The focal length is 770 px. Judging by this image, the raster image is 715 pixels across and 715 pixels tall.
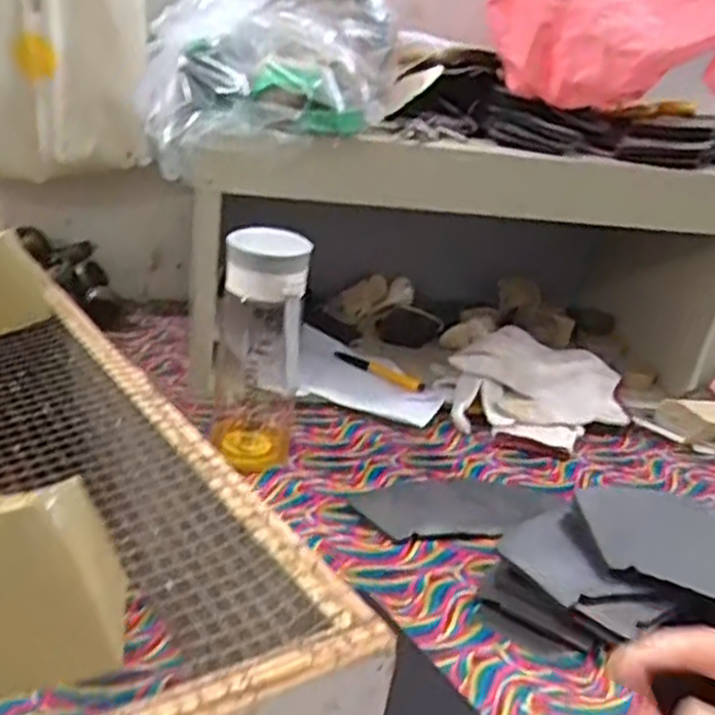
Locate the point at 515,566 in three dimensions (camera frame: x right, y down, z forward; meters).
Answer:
(0.111, 0.148, 0.552)

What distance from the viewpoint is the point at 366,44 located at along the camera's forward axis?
2.462 feet

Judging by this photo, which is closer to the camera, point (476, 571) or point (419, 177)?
point (476, 571)

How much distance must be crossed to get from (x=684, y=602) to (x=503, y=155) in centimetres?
42.2

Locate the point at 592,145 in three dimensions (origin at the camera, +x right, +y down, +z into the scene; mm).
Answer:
(233, -211, 785)

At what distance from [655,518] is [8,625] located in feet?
1.567

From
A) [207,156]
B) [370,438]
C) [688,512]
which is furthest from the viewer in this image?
[370,438]

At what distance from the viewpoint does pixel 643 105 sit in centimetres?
84.3

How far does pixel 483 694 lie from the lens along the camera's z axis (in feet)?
1.614

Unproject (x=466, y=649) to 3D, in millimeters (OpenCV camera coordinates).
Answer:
(73, 197, 525)

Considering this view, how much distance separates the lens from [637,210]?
77.8cm

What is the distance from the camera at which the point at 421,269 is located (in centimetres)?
106.7

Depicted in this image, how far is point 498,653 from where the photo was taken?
0.526 m

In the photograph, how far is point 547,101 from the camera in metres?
0.790

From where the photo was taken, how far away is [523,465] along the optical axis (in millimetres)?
766

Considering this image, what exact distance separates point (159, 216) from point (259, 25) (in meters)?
0.291

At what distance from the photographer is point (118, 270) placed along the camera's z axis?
39.74 inches

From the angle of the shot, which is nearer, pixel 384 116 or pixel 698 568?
pixel 698 568

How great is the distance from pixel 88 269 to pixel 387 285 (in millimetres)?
399

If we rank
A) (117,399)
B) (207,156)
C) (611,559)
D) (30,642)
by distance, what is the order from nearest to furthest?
1. (30,642)
2. (117,399)
3. (611,559)
4. (207,156)

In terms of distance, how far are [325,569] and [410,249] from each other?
730 millimetres

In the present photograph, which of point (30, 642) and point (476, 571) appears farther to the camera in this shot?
point (476, 571)

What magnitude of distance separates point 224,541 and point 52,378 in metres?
0.204
